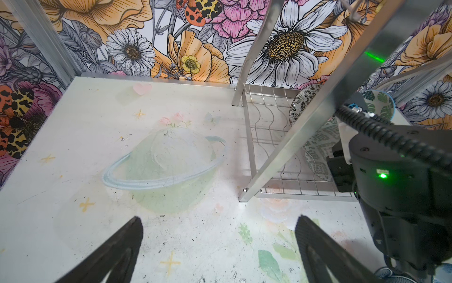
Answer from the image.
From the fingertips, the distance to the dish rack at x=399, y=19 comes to 14.3 cm.
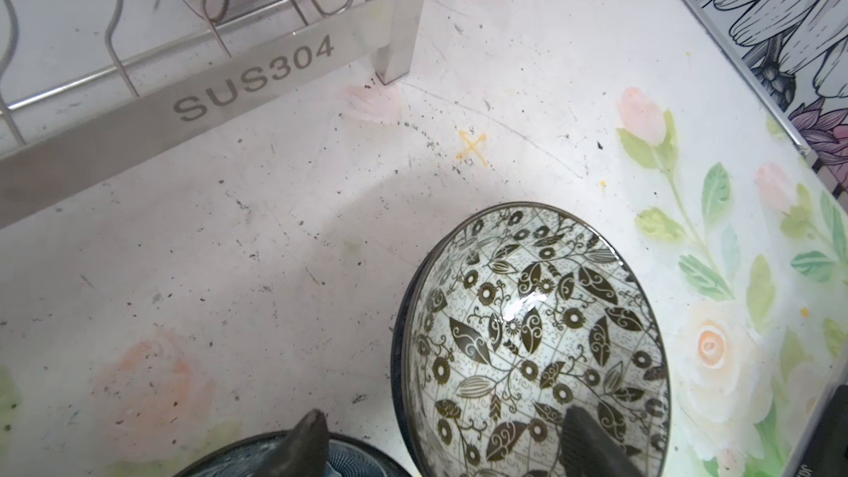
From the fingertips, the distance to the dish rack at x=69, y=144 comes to 14.4 cm.
